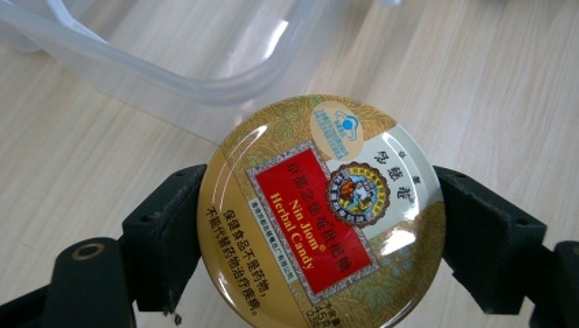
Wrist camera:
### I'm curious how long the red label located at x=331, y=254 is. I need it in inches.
1.3 in

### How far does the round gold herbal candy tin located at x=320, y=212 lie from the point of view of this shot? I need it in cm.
7.6 cm

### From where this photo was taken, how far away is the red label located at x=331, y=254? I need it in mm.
74 mm

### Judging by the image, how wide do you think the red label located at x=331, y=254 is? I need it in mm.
13 mm

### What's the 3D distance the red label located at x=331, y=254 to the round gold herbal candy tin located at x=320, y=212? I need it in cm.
1.1 cm

